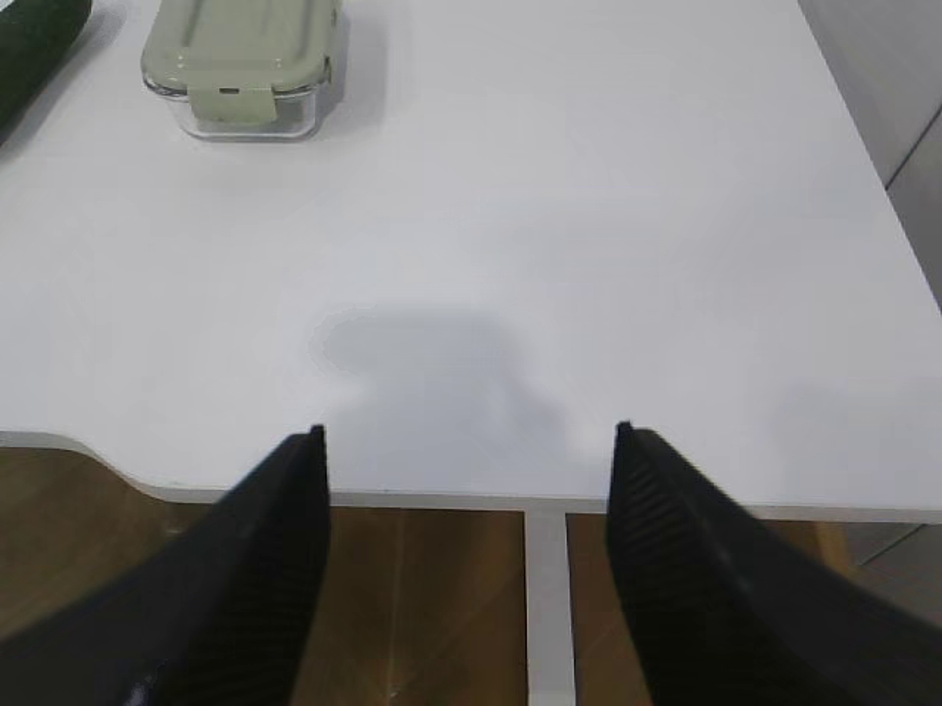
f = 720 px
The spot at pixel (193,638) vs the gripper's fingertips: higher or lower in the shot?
Lower.
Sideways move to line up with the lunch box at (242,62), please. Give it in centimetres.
Left 11.8 centimeters.
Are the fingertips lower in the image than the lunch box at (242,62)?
Yes.
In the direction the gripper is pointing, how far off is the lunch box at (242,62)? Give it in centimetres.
33.1 centimeters.
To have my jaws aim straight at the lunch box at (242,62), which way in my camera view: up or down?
Up.
